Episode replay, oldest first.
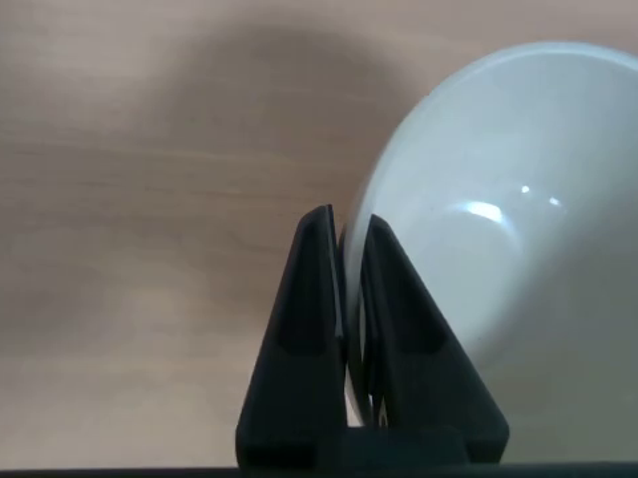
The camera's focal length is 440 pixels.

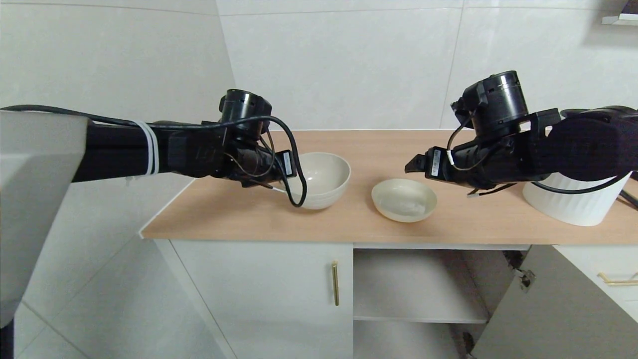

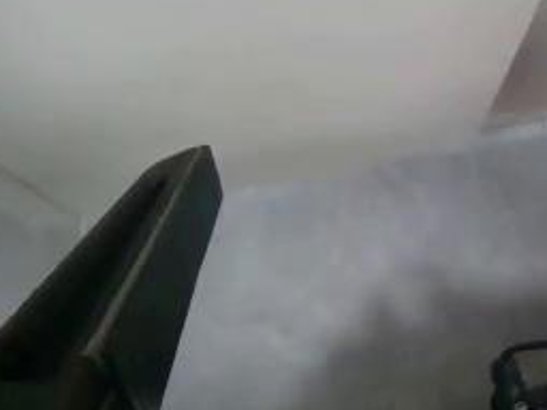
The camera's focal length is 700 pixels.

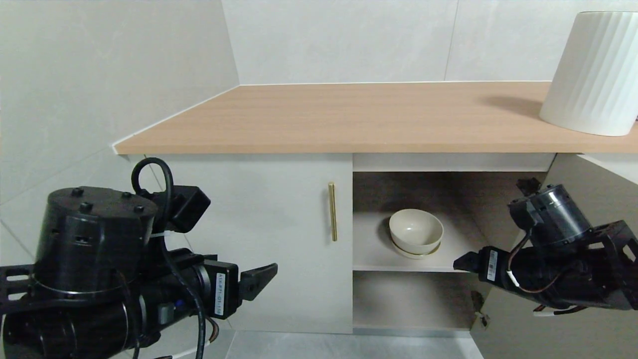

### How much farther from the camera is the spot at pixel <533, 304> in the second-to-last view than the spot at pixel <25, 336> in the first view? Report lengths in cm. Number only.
55.0

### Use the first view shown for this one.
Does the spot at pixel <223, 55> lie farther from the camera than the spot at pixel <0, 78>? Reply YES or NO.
YES.

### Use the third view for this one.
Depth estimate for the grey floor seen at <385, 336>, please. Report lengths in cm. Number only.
73.5

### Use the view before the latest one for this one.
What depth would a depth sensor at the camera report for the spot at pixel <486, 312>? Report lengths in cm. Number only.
72.9

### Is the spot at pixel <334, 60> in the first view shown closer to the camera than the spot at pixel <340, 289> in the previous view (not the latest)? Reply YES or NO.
YES.

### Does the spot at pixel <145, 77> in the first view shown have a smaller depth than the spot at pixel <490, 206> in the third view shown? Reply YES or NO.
YES.

